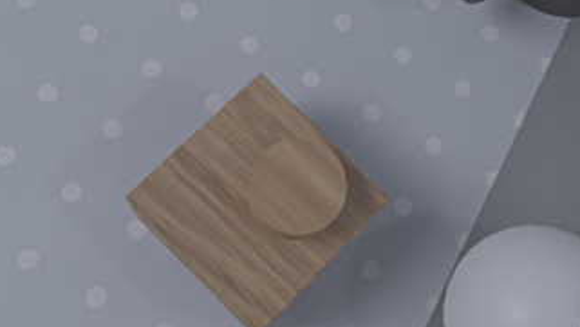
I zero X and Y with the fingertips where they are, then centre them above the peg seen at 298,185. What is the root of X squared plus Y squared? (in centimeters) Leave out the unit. 5
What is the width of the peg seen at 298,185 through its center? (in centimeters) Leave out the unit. 3
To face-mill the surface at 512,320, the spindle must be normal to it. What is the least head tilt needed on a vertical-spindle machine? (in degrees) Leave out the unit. 36
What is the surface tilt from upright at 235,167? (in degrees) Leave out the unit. 90
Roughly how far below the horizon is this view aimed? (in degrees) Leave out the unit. 77
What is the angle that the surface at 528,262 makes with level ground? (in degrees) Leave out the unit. 38
